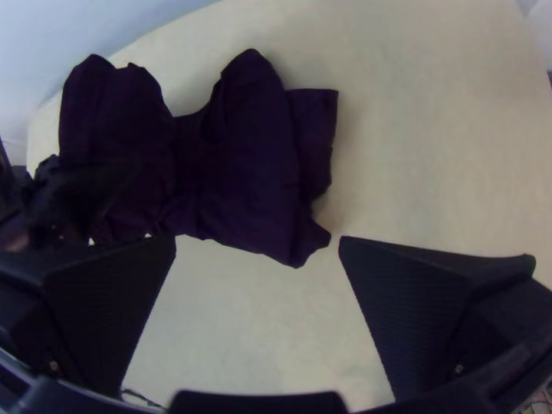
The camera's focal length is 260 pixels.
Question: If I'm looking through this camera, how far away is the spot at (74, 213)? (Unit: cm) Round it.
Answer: It's 13 centimeters away.

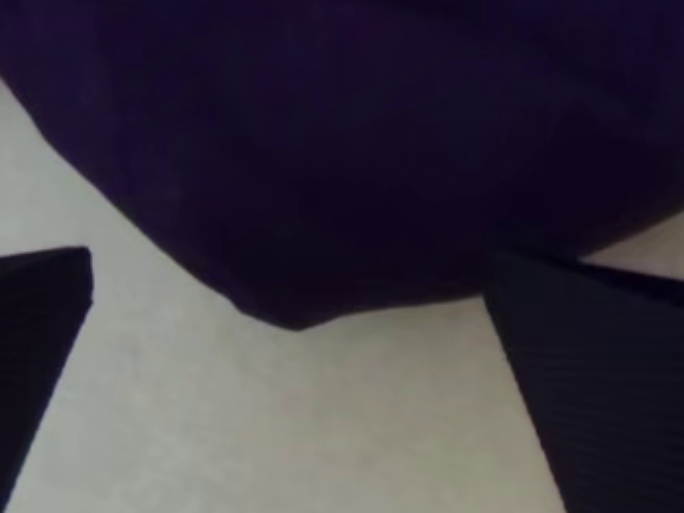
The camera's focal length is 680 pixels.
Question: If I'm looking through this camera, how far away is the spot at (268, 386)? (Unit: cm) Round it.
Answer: It's 16 centimeters away.

